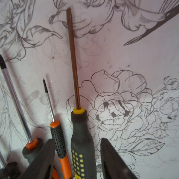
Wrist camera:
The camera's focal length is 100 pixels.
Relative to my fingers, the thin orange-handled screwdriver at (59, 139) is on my left.
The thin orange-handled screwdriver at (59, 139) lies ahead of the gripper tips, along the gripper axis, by 2.1cm.
